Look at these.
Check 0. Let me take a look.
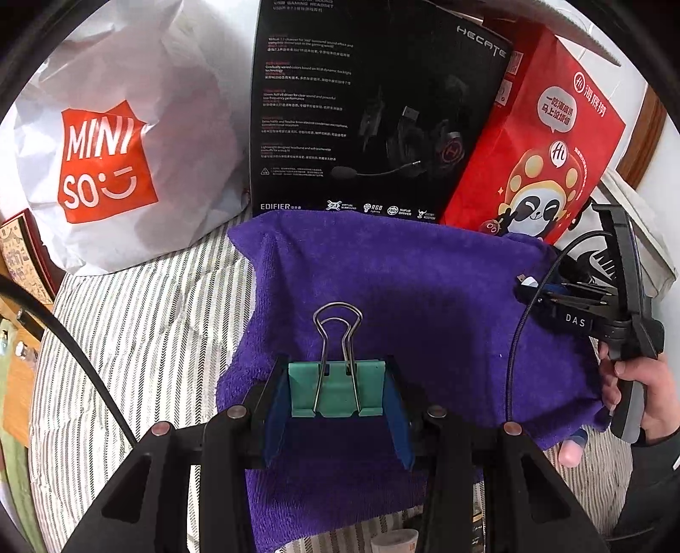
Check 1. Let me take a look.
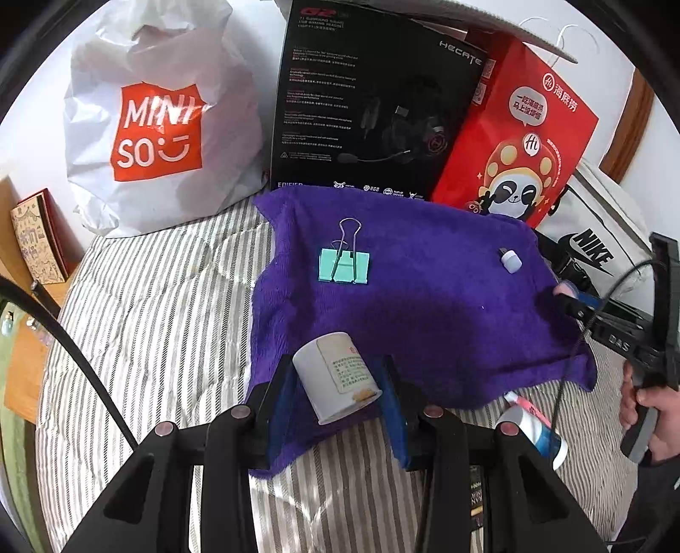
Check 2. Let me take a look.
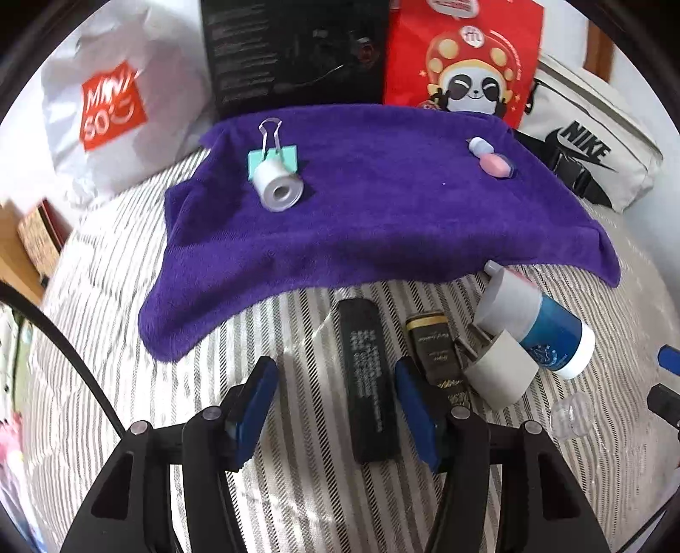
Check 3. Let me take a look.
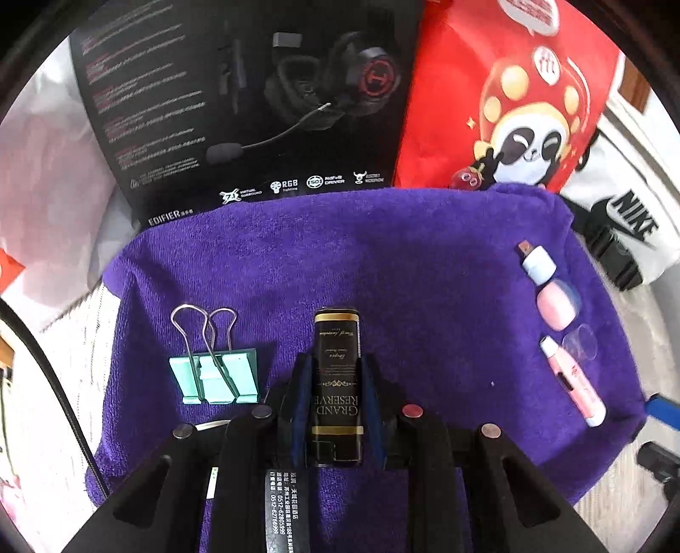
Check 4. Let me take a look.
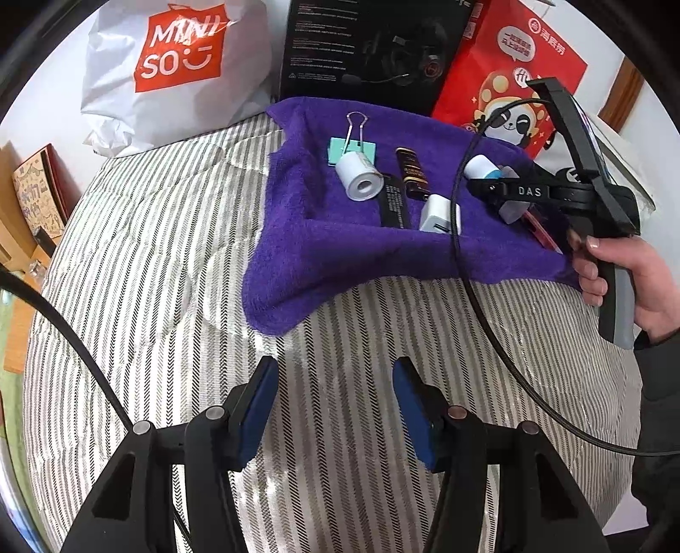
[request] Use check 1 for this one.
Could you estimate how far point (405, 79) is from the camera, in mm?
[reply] 187 millimetres
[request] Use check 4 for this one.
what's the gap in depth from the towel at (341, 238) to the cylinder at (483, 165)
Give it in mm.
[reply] 88 millimetres
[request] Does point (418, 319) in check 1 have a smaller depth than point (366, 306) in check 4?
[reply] No
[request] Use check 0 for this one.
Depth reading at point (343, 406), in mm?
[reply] 106 millimetres
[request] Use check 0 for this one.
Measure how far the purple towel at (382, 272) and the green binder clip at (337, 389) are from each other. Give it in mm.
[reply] 137 millimetres
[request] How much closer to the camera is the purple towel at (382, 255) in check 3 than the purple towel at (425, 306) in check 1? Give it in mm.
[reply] 64 millimetres
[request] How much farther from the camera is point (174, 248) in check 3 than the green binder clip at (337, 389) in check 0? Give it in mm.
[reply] 24 millimetres
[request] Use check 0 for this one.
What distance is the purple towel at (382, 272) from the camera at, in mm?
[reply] 222 millimetres
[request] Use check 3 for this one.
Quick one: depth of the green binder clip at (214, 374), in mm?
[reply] 107 millimetres
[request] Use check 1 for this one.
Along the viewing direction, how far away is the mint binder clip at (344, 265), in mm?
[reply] 217 millimetres
